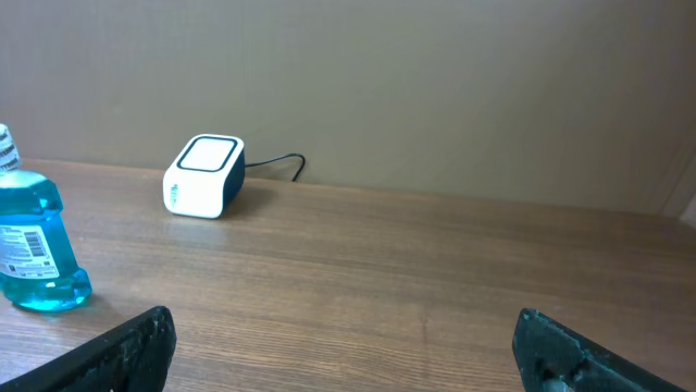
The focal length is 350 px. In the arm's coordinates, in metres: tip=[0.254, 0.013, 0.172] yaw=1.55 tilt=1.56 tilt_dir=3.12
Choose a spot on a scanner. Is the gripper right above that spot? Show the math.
Scanner: at (203, 178)
Going straight down, the gripper lands: below the image
Error right in the image ≈ -0.190 m
Error up in the image ≈ 0.381 m
Image right, in the arm's axes = (cos(yaw), sin(yaw)) = (cos(1.55), sin(1.55)) = (0.021, 1.000)
Image up, in the arm's axes = (-sin(yaw), cos(yaw)) = (-1.000, 0.021)
Move = error right × image right + error up × image up = -0.190 × (0.021, 1.000) + 0.381 × (-1.000, 0.021) = (-0.385, -0.182) m
New position = tip + move = (0.254, 0.013) + (-0.385, -0.182) = (-0.131, -0.169) m
Length of the move = √((-0.385)² + (-0.182)²) = 0.426 m
Lined up (within 0.02 m)? 0.426 ≥ 0.02, so no
